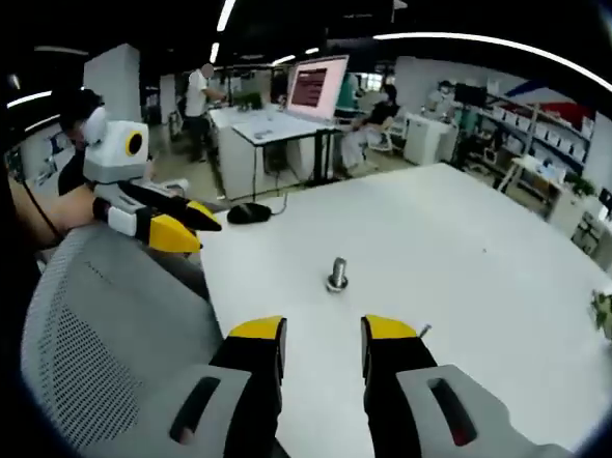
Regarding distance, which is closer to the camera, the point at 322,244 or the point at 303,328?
the point at 303,328

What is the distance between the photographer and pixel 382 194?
66.3 centimetres

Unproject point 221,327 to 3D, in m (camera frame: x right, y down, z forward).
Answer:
(-0.133, 0.155, 0.301)

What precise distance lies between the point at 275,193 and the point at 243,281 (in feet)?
6.043

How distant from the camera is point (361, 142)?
217.8 centimetres

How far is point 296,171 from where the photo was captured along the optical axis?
237.7 centimetres

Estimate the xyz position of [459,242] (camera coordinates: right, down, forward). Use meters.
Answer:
(0.389, 0.039, 0.463)

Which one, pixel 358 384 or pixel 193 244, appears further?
pixel 358 384

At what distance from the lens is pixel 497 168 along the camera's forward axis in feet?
9.730

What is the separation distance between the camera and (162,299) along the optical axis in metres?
0.247

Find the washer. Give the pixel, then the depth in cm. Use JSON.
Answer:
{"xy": [337, 283], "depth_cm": 34.3}

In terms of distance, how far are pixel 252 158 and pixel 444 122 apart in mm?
4249

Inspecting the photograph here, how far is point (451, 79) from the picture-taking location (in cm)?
361.3

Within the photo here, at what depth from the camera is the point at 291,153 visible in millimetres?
2365

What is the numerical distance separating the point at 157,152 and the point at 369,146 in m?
4.097

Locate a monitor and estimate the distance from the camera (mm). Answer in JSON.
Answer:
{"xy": [318, 84], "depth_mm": 661}

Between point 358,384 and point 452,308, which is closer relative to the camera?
point 358,384

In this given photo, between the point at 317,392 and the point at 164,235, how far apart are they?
0.841 ft

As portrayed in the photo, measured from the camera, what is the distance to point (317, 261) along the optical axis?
427 millimetres

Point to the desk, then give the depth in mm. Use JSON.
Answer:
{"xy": [466, 263], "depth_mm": 403}
